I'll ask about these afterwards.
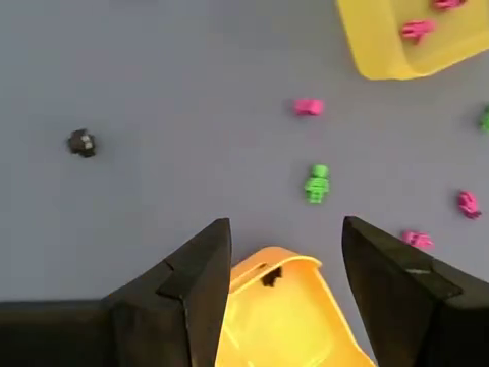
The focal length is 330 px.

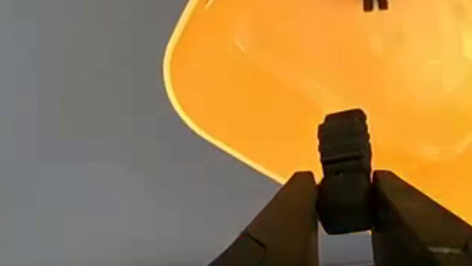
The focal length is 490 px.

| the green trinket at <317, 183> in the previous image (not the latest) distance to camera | 12 inches |
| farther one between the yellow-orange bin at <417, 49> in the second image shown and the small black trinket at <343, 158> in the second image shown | The yellow-orange bin |
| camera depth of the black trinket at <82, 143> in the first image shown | 9 inches |
